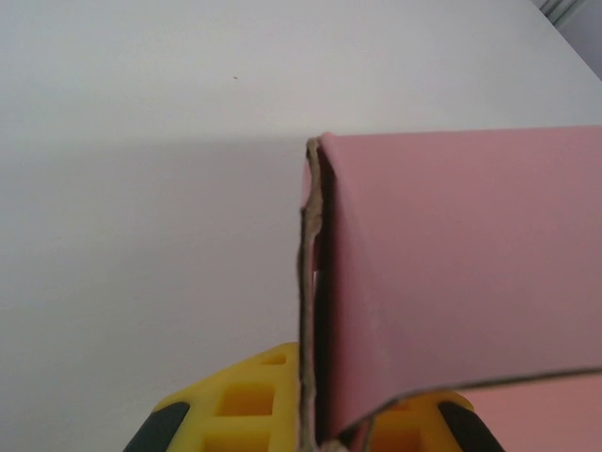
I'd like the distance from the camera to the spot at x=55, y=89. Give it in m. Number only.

0.212

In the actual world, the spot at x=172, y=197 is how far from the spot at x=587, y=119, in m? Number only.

0.515

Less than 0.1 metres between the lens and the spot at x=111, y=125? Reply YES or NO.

NO

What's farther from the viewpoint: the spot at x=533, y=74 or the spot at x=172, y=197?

spot at x=533, y=74

